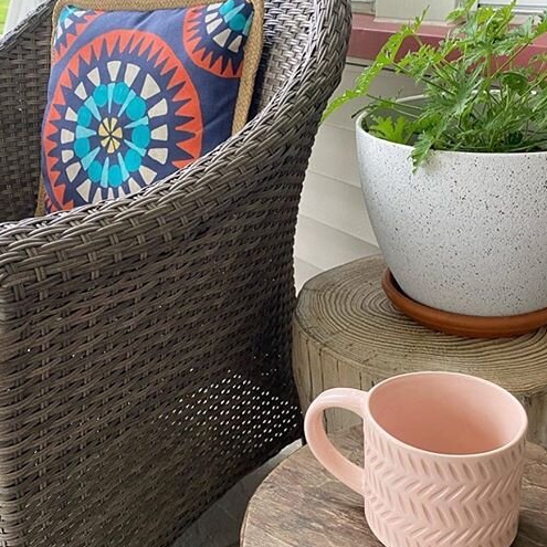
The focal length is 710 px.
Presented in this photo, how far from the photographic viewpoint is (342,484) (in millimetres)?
668

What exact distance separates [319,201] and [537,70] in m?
0.64

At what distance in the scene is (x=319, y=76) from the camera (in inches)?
37.1

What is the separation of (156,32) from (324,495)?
0.77m

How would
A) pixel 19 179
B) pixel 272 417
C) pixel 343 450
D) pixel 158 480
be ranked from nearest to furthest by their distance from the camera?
pixel 343 450
pixel 158 480
pixel 272 417
pixel 19 179

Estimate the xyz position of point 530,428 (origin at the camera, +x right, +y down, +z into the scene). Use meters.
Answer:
(0.28, 0.17, 0.77)

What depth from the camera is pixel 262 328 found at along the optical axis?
1.07 metres

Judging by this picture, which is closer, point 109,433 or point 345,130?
point 109,433

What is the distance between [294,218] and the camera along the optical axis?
106 cm

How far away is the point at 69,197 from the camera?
1189 mm

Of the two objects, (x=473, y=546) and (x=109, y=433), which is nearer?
(x=473, y=546)

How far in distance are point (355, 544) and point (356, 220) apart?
924 mm

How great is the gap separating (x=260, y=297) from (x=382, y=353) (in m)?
0.26

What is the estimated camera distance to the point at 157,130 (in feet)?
3.55

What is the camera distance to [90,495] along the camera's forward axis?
0.84 m

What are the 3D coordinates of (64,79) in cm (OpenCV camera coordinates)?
(-36, -33, 119)

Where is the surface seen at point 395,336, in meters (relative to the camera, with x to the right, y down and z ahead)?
(0.15, 0.08, 0.87)

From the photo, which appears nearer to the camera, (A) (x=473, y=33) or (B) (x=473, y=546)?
(B) (x=473, y=546)

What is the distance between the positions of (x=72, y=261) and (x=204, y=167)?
0.68 feet

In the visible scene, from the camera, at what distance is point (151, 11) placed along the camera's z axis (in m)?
1.14

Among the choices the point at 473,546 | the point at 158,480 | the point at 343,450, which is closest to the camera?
the point at 473,546

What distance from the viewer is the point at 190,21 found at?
1.08 m

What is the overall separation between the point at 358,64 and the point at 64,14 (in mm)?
544
